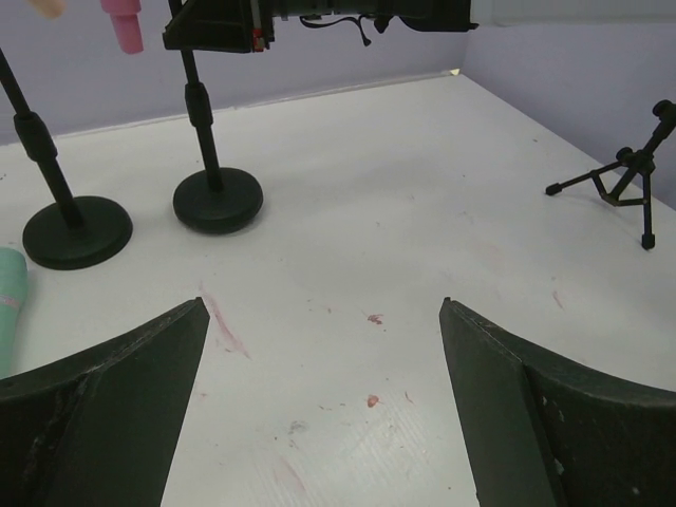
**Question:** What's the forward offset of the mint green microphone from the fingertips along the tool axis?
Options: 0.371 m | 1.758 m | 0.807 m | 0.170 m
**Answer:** 0.170 m

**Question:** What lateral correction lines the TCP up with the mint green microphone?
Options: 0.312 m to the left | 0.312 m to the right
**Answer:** 0.312 m to the left

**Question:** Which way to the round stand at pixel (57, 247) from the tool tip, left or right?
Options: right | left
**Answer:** left

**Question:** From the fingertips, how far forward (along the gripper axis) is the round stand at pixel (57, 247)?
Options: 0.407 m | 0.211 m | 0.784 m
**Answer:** 0.211 m

